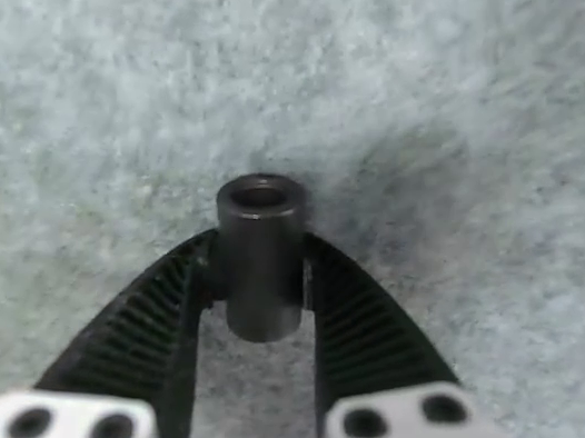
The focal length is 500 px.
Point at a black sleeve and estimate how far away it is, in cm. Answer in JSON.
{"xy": [260, 286], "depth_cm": 11.2}
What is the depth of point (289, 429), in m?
0.162
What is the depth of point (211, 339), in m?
0.142
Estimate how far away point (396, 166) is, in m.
0.116
